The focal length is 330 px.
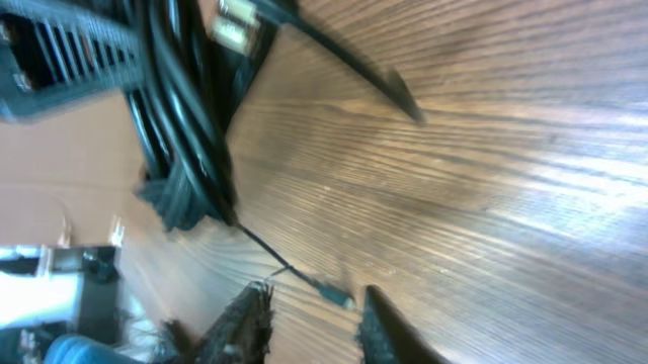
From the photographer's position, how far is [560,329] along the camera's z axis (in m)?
0.176

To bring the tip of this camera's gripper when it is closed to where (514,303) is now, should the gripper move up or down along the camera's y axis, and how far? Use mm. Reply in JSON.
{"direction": "down", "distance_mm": 38}

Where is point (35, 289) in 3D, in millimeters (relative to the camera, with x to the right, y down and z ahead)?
(-2564, 984, 2928)

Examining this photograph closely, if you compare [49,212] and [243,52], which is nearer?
[243,52]

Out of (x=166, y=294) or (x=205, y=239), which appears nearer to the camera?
(x=205, y=239)

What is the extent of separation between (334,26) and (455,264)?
24.4 centimetres

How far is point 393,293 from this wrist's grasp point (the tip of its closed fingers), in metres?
0.175

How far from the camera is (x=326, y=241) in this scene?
307 millimetres

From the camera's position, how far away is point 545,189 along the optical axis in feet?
0.611

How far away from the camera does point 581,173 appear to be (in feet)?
0.575

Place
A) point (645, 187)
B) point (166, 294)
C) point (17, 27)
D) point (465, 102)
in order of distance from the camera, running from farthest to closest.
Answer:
point (166, 294) > point (465, 102) > point (645, 187) > point (17, 27)

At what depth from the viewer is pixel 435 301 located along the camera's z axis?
8.96 inches

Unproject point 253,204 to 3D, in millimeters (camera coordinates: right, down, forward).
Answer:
(-82, 30, 399)

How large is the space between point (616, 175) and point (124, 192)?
92.8cm

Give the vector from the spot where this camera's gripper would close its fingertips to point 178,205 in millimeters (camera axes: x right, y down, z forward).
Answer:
(-71, -22, 69)

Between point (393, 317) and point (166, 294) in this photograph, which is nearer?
point (393, 317)

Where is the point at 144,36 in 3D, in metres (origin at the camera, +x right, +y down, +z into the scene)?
(-0.072, -0.058, 0.132)

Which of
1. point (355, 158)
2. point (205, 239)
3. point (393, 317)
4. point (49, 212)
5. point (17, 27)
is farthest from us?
point (49, 212)

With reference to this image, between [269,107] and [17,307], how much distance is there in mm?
3708

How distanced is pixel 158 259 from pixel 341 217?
0.479 metres

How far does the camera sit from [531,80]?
0.196 m

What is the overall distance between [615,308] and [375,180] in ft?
0.535

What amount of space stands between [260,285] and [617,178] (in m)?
0.323

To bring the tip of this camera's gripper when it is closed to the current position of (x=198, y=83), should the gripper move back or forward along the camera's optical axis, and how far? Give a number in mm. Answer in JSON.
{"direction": "forward", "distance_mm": 42}

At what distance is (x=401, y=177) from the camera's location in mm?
255

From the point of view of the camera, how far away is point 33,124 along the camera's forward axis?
0.684 meters

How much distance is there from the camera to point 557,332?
17.7 centimetres
